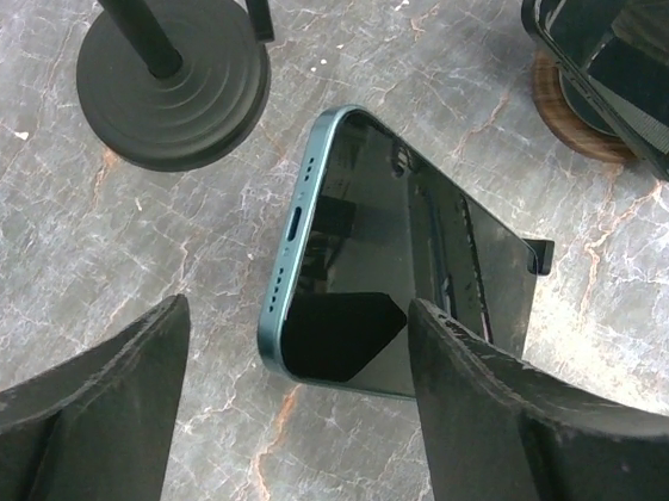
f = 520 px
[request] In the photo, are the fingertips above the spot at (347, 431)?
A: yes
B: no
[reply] A
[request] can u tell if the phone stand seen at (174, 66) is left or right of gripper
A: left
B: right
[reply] A
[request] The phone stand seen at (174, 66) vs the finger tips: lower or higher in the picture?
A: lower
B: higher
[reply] B
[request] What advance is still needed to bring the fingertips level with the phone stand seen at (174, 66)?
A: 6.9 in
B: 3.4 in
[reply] A
